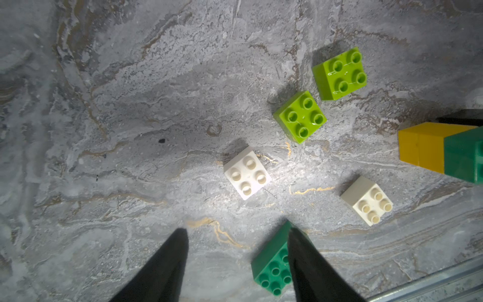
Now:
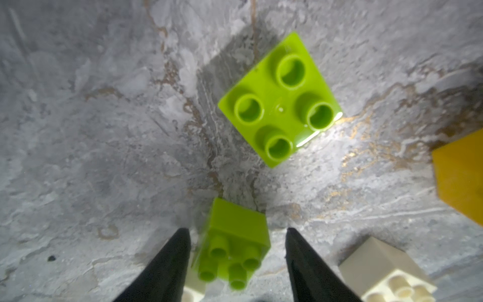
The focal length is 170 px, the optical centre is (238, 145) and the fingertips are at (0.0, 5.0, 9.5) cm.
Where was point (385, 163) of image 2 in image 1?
[372, 128]
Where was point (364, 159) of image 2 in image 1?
[364, 122]
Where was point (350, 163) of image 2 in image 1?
[357, 123]
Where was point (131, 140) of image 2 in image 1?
[260, 75]
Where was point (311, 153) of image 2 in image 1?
[341, 112]
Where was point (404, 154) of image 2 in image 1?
[381, 125]
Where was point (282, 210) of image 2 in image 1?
[319, 143]
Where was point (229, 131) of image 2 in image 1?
[308, 87]
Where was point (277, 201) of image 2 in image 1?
[318, 136]
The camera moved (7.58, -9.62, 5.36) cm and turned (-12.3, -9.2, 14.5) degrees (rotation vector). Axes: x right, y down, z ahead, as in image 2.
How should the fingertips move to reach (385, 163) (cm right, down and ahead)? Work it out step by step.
Match in image 1: (372, 128)
Lens distortion: small
With the camera's turn undone = (372, 128) rotated by (12.3, 9.2, -14.5) degrees = (420, 38)
Shift in y = 38 - 163 = -125 px
Pixels from centre = 38 - 145 = -107 px
Depth = (focal length * move down - pixels from centre * move ahead) / shift = (170 * (-9.62) - (-107) * 5.36) / (-125) = (-1635.4 - (-573.52)) / (-125) = -1061.88 / (-125) = 8.5 cm
Right of the camera = (x - centre x) * depth / focal length = (385 - 238) * 8.5 / 170 = 7.3 cm
Down from the camera = (y - centre y) * depth / focal length = (163 - 145) * 8.5 / 170 = 0.9 cm
From the fingertips = (right, down, depth) - fingertips = (7.3, 0.9, 8.5) - (0.0, 5.0, 9.5) = (7.3, -4.1, -1.0) cm
Is that point where the fingertips would close? no
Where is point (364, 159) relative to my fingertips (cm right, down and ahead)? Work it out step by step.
Match in image 1: (364, 122)
Lens distortion: small
With the camera's turn undone = (364, 122) rotated by (12.3, 9.2, -14.5) degrees = (408, 33)
Shift in y = 33 - 159 = -126 px
Pixels from centre = 33 - 145 = -112 px
Depth = (focal length * move down - pixels from centre * move ahead) / shift = (170 * (-9.62) - (-112) * 5.36) / (-126) = (-1635.4 - (-600.32)) / (-126) = -1035.08 / (-126) = 8.2 cm
Right of the camera = (x - centre x) * depth / focal length = (364 - 238) * 8.2 / 170 = 6.1 cm
Down from the camera = (y - centre y) * depth / focal length = (159 - 145) * 8.2 / 170 = 0.7 cm
From the fingertips = (right, down, depth) - fingertips = (6.1, 0.7, 8.2) - (0.0, 5.0, 9.5) = (6.1, -4.3, -1.3) cm
Is that point where the fingertips would close? no
